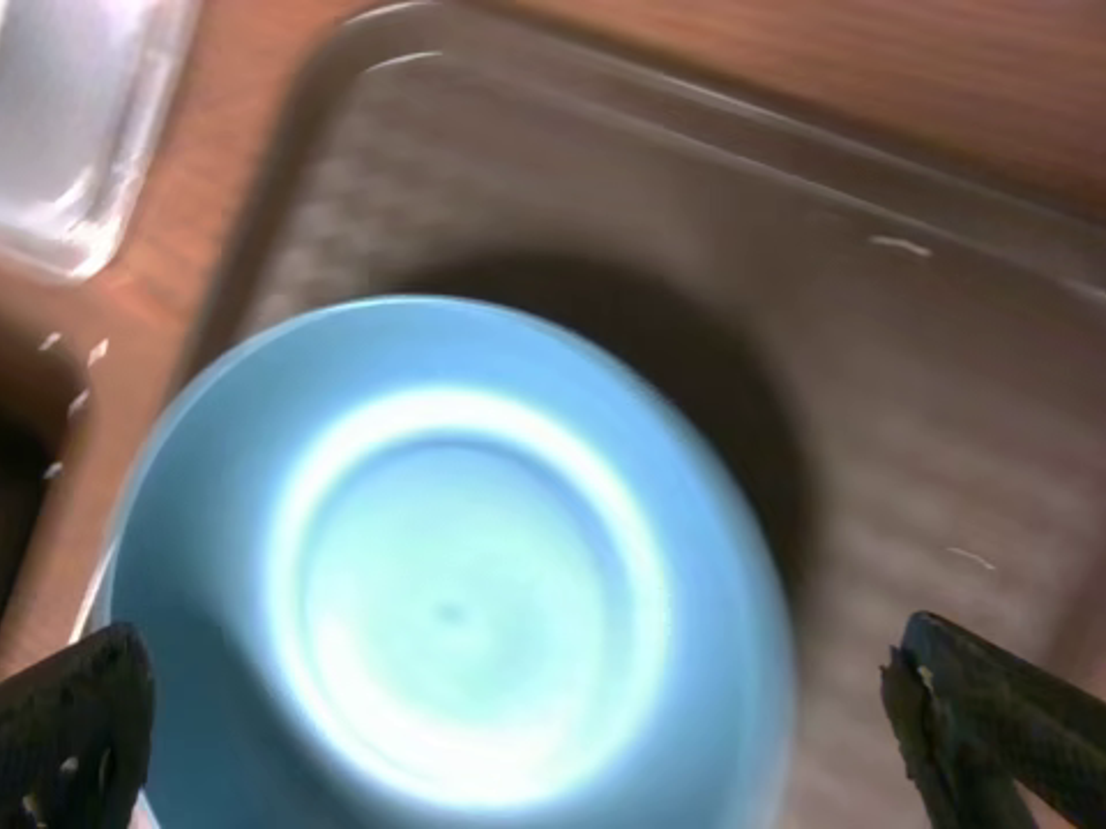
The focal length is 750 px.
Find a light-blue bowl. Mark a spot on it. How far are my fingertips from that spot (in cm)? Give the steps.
Where the fingertips would meet: pixel (507, 685), depth ≈ 9.5 cm
Light-blue bowl: pixel (441, 583), depth ≈ 25.7 cm
Ahead = object depth − fingertip depth = 25.7 − 9.5 = 16.2 cm
Right of the fingertips ≈ -2.3 cm
Down from the fingertips ≈ 2.4 cm
Total distance = √(ahead² + right² + down²) = √(16.2² + (-2.3)² + 2.4²) = 16.5 cm
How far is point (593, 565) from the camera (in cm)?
24.4
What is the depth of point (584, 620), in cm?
24.4
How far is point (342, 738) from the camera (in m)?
0.27
